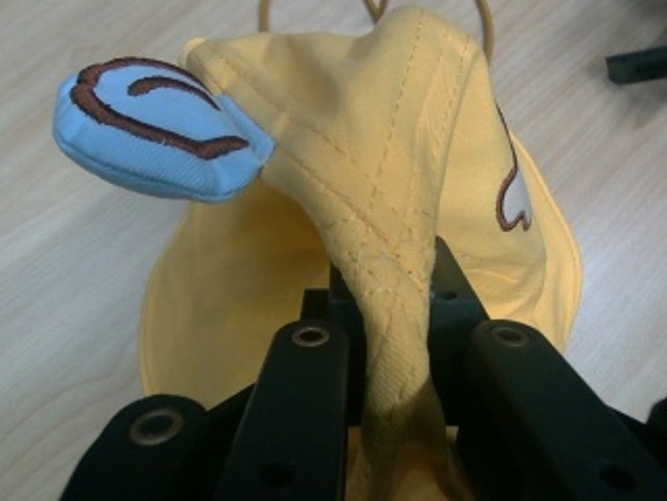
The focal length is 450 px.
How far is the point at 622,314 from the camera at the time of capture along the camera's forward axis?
0.929ft

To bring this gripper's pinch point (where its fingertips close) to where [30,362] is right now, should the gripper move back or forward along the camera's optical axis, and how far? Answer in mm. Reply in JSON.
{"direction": "forward", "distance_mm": 137}

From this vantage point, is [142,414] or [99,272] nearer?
[142,414]

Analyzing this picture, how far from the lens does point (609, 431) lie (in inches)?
2.09

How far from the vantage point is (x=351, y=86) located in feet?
0.339

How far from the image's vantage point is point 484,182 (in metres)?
0.144

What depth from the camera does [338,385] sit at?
0.064 metres

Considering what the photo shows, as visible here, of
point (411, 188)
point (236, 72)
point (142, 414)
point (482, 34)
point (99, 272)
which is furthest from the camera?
point (482, 34)

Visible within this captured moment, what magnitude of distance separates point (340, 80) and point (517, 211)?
8.3 cm

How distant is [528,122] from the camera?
0.305 m

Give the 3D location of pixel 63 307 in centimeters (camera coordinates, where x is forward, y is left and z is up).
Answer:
(25.7, 15.2, -3.2)

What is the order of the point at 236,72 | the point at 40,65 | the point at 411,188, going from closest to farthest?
the point at 411,188
the point at 236,72
the point at 40,65

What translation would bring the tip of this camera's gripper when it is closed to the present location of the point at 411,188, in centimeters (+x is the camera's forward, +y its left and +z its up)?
(-2.0, -0.4, 2.0)

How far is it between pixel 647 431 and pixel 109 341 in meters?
0.260

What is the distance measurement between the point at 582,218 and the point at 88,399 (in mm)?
319

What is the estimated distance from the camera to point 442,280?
0.092 m

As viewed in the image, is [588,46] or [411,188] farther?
[588,46]

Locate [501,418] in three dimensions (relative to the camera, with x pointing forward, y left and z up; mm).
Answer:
(62, -23, -23)

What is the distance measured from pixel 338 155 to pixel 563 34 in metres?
0.313

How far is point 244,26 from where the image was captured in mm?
303

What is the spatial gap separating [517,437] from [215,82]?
10.4cm

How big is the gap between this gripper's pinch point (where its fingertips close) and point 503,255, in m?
0.065

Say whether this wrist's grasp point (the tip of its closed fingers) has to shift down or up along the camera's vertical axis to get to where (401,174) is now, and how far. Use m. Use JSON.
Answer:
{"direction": "up", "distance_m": 0.023}

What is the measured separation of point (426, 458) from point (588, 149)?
0.298 meters

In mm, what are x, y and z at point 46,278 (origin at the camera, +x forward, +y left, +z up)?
(259, 163, -16)

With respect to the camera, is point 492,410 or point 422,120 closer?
point 492,410

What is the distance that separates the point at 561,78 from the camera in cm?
31.5
